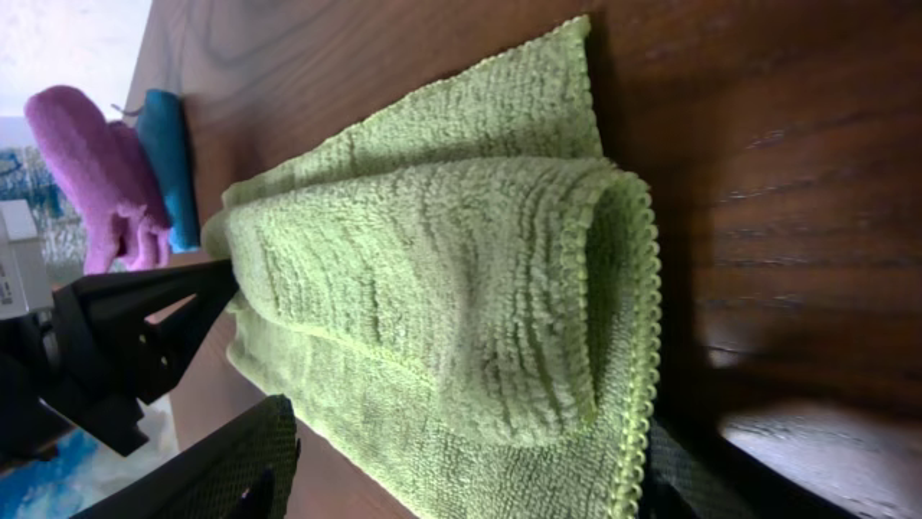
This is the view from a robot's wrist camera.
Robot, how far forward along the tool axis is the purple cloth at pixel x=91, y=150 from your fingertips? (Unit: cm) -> 30.2
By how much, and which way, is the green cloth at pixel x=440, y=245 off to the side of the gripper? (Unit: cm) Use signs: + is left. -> 0.4
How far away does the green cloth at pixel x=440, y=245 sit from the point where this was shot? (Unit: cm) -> 10.4
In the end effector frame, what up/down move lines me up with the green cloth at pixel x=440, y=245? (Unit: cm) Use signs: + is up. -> 3.0
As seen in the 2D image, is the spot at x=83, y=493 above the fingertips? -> no
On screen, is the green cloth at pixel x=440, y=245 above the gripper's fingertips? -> yes
